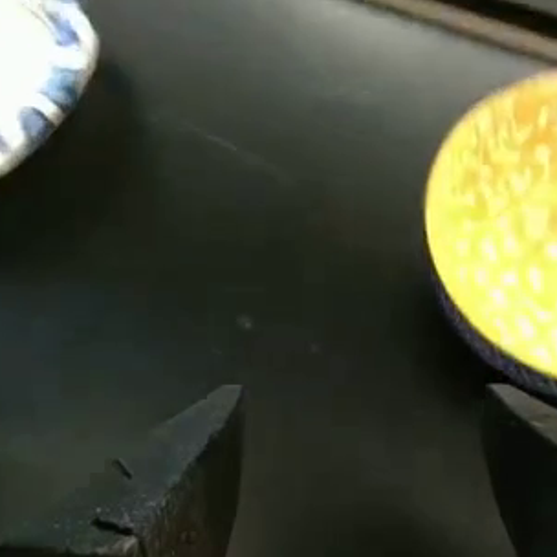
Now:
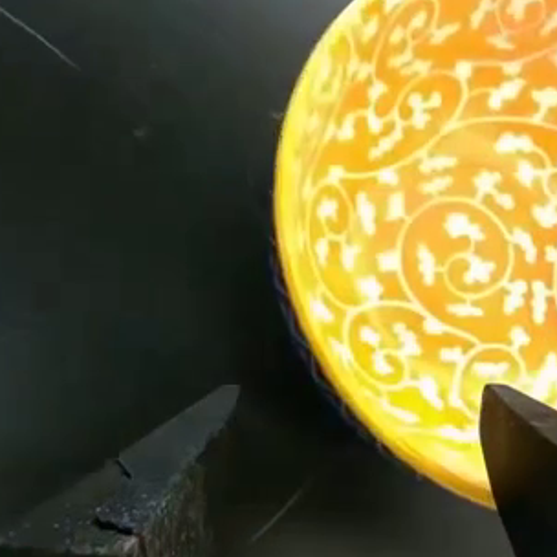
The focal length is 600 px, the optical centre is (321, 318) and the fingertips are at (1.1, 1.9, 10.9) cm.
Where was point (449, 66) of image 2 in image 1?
[532, 153]
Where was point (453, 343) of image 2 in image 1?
out of view
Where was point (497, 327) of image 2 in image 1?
out of view
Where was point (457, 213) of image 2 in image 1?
[553, 243]
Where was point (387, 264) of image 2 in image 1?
[508, 281]
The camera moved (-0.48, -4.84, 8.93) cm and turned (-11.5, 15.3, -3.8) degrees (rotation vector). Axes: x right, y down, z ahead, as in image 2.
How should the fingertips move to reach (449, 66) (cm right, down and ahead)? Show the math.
In image 1: (532, 153)
Lens distortion: small
Corrected for the turn = (532, 153) rotated by (11.5, -15.3, 3.8) degrees = (387, 38)
Parallax in x = 387 - 449 = -62 px
Pixels from centre = 387 - 321 = 66 px
Depth = (focal length · move right - pixels from centre · move ahead) / parallax = (600 · (-0.48) - 66 · 8.93) / (-62) = (-288 - 589.38) / (-62) = -877.38 / (-62) = 14.2 cm
Right of the camera = (x - centre x) · depth / focal length = (449 - 321) · 14.2 / 600 = 3.0 cm
Down from the camera = (y - centre y) · depth / focal length = (66 - 318) · 14.2 / 600 = -6.0 cm
Offset = (right, down, depth) - fingertips = (3.0, -6.0, 14.2) - (1.1, 1.9, 10.9) = (1.9, -7.9, 3.3) cm
Between the fingers? no
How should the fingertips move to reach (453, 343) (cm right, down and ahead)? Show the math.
In image 1: out of view, so can't triangulate
Depth by eye ≈ 15.8 cm
Right of the camera = (x - centre x) · depth / focal length = (453 - 321) · 15.8 / 600 = 3.5 cm
Down from the camera = (y - centre y) · depth / focal length = (343 - 318) · 15.8 / 600 = 0.7 cm
Offset = (right, down, depth) - fingertips = (3.5, 0.7, 15.8) - (1.1, 1.9, 10.9) = (2.4, -1.2, 4.9) cm
Between the fingers? no
